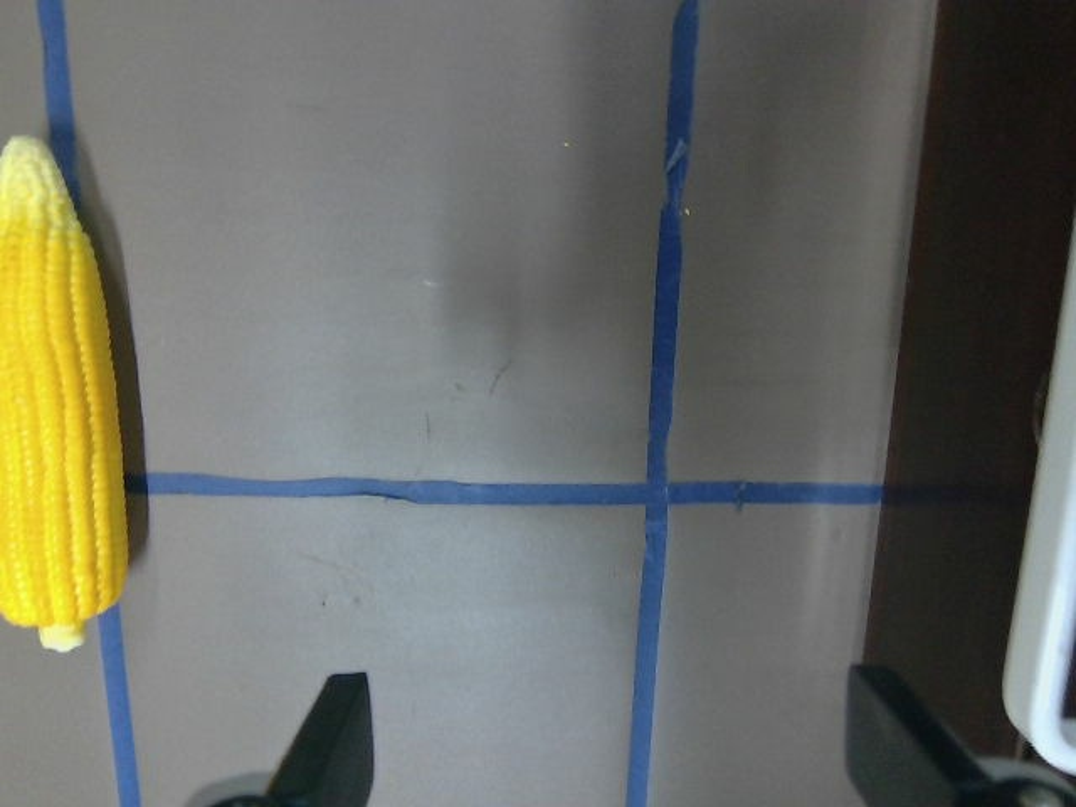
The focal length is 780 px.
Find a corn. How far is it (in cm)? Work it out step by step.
Position in the image: (61, 458)
Edge pixels: (63, 185), (63, 651)
Size in the image = 651 - 185 = 466 px
Real size: about 18.7 cm
Depth = focal length * real size / size in the image = 780 * 18.7 / 466 = 31.3 cm
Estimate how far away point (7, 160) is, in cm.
28.1
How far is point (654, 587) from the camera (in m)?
0.359
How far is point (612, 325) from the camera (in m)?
0.331
